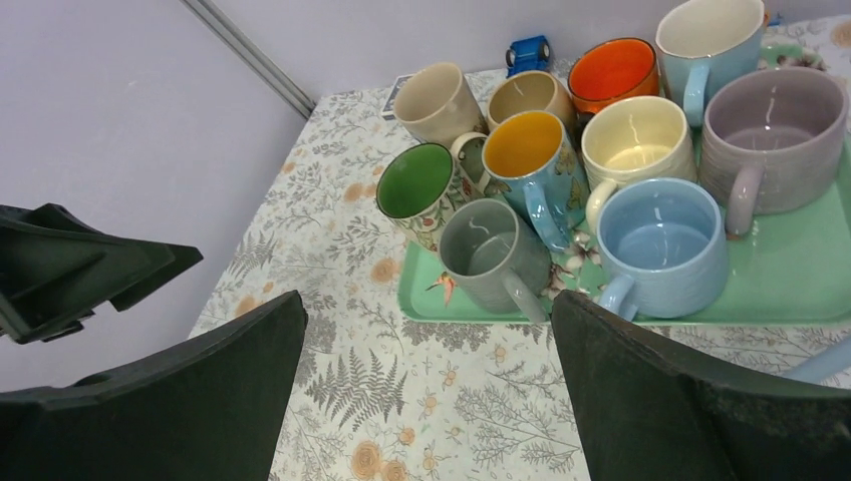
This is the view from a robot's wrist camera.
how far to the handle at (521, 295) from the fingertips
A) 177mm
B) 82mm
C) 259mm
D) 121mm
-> C) 259mm
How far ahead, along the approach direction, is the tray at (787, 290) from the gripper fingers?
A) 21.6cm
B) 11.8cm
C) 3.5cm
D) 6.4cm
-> B) 11.8cm
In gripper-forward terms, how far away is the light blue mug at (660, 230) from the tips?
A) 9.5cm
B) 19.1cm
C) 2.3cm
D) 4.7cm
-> B) 19.1cm
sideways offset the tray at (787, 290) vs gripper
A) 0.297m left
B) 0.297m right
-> B) 0.297m right
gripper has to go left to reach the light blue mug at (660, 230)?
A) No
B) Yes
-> A) No
